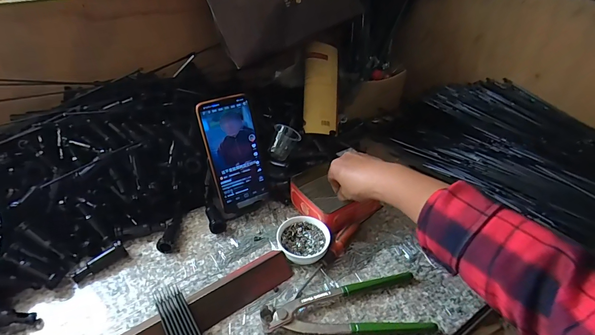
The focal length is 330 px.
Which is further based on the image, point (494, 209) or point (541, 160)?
point (541, 160)

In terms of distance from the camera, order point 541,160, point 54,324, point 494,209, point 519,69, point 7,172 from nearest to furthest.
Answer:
point 494,209 < point 54,324 < point 7,172 < point 541,160 < point 519,69

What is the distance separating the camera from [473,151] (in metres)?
0.629

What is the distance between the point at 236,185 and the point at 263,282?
0.155 meters

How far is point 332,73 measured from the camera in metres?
0.730

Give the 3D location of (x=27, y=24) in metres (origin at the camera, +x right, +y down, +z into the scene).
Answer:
(-0.407, -0.216, 0.491)

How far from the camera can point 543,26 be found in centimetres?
62.2

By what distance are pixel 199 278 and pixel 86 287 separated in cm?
14.6

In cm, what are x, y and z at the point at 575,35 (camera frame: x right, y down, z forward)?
(51.7, -24.5, 60.7)

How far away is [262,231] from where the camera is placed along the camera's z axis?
0.491 metres

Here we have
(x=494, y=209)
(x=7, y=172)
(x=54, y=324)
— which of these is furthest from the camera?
(x=7, y=172)

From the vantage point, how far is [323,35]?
0.771 m

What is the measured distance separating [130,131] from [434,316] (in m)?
0.514

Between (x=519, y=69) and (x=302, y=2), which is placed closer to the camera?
(x=302, y=2)

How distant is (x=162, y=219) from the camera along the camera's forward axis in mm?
501

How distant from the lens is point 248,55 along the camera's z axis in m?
0.586

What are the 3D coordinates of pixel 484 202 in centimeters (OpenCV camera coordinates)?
(19.0, 3.6, 33.1)

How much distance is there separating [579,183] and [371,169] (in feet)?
1.196

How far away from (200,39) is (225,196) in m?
0.381

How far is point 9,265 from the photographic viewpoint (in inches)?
15.64

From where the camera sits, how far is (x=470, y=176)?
0.603 m

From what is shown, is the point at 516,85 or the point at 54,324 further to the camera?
the point at 516,85

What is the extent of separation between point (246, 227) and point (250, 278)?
111 mm
